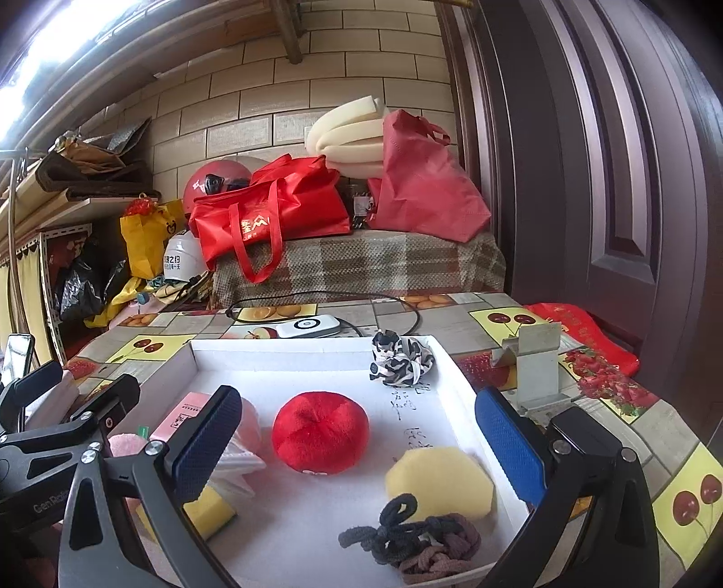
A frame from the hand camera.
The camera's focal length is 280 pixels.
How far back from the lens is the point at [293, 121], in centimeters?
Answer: The camera is 80.2cm from the point at [293, 121].
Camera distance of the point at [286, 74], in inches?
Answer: Estimated at 29.0in.
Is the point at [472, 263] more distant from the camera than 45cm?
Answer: Yes
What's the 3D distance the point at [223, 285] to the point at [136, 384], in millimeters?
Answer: Somewhere around 584mm.
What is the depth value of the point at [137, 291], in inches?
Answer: Its depth is about 26.5in.
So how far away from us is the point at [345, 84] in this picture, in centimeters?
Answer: I'd say 76.6cm.
